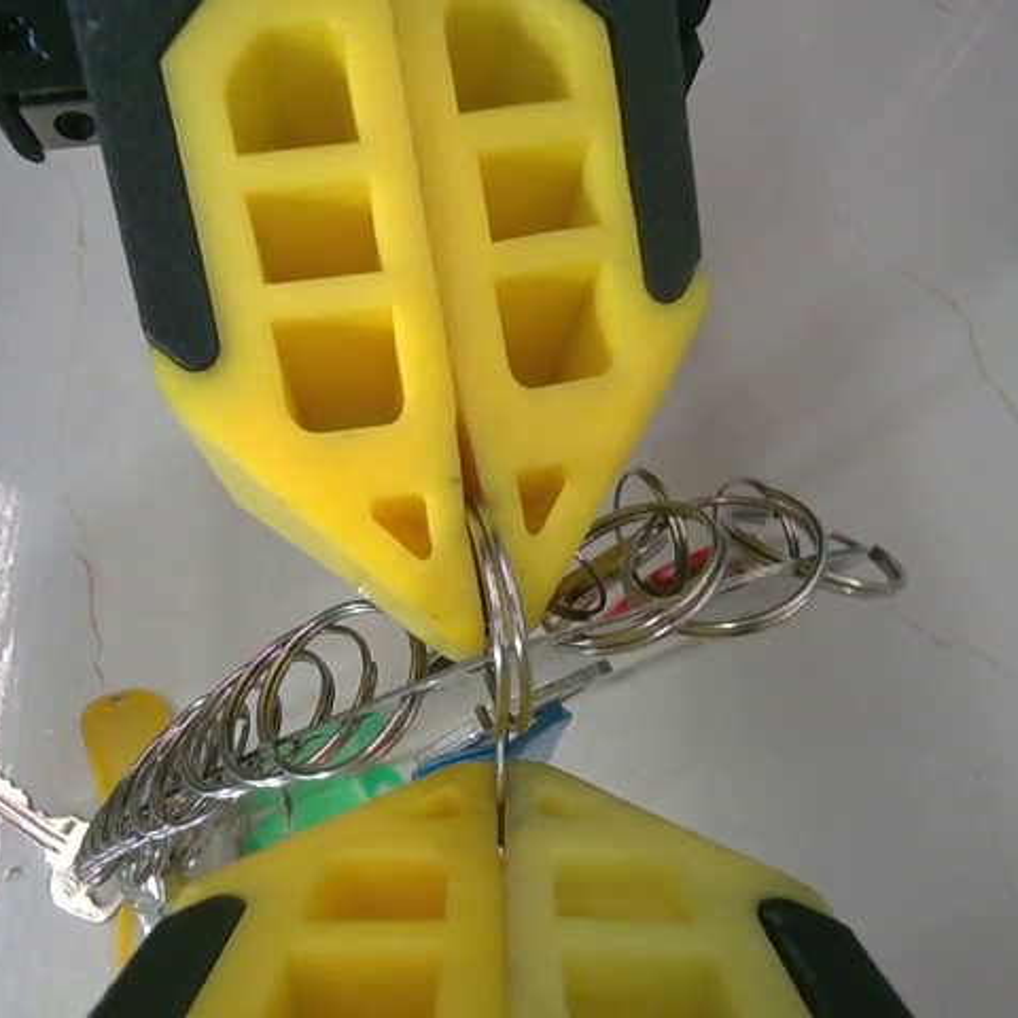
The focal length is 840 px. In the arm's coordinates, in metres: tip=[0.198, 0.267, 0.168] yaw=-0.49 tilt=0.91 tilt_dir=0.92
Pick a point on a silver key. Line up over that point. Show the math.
Silver key: at (58, 836)
Going straight down, the gripper lands at: (387, 851)
Gap right in the image ≈ -0.087 m
Gap up in the image ≈ 0.002 m
Image right, in the arm's axes = (cos(yaw), sin(yaw)) = (cos(-0.49), sin(-0.49)) = (0.882, -0.471)
Image up, in the arm's axes = (-sin(yaw), cos(yaw)) = (0.471, 0.882)
Move = gap right × image right + gap up × image up = -0.087 × (0.882, -0.471) + 0.002 × (0.471, 0.882) = (-0.076, 0.043) m
Target = tip + move = (0.198, 0.267) + (-0.076, 0.043) = (0.122, 0.310) m
Distance to move = √((-0.076)² + 0.043²) = 0.087 m
Lined up before the move (within 0.02 m)? 0.087 ≥ 0.02, so no
